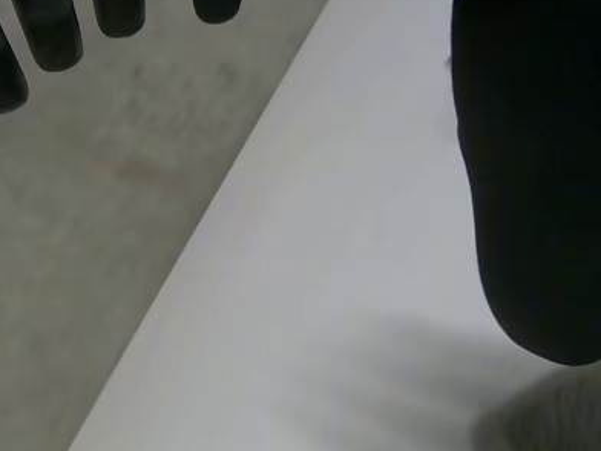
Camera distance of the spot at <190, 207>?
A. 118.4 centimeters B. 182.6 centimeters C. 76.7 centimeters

C

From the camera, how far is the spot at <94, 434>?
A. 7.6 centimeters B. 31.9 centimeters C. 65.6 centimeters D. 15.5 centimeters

C

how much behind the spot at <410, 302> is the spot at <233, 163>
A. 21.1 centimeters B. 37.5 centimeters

B

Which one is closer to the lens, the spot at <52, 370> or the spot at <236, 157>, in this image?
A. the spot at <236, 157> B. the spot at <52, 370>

B

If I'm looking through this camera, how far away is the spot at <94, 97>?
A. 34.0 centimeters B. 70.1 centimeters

B

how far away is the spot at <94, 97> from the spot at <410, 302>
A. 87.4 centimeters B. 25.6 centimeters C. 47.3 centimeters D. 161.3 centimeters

C

